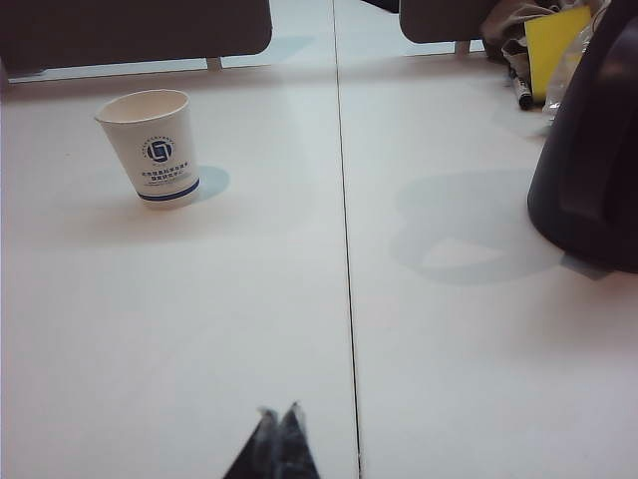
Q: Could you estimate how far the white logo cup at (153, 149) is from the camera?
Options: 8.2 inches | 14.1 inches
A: 14.1 inches
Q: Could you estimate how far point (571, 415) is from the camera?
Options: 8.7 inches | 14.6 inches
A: 8.7 inches
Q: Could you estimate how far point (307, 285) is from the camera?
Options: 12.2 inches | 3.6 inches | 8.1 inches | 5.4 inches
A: 12.2 inches
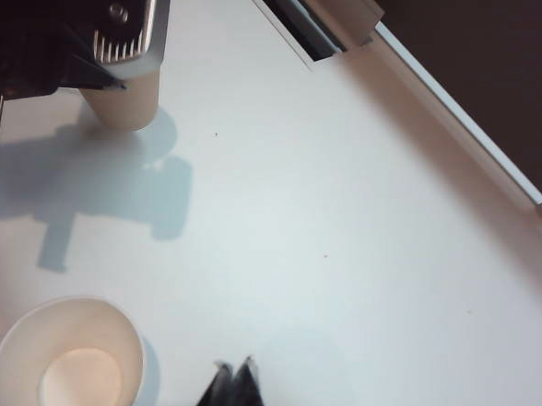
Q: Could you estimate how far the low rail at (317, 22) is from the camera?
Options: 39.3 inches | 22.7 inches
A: 22.7 inches
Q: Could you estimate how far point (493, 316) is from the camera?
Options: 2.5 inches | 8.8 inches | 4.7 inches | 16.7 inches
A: 16.7 inches
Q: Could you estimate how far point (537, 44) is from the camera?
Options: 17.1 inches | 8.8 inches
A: 17.1 inches
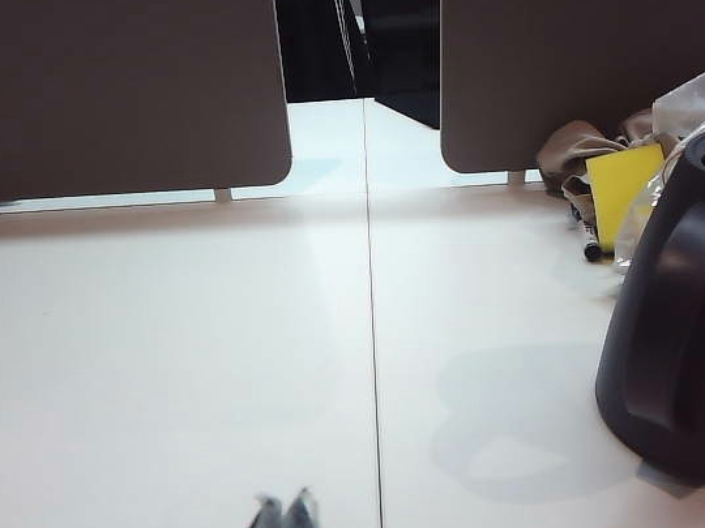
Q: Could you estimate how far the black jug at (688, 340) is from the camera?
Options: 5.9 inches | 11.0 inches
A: 11.0 inches
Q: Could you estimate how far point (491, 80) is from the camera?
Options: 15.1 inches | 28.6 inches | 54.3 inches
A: 28.6 inches
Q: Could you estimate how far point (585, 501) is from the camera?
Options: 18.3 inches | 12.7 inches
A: 12.7 inches
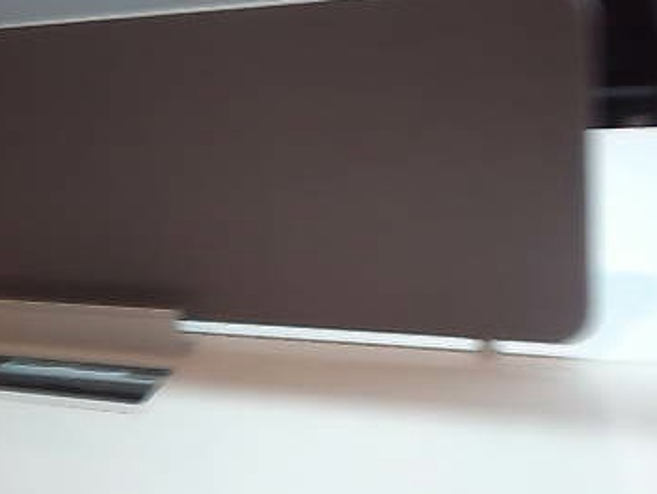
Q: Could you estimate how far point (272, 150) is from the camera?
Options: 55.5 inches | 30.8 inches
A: 30.8 inches
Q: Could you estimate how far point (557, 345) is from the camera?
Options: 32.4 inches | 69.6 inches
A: 32.4 inches
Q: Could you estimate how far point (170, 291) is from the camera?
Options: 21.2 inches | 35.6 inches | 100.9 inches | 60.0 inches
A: 35.6 inches
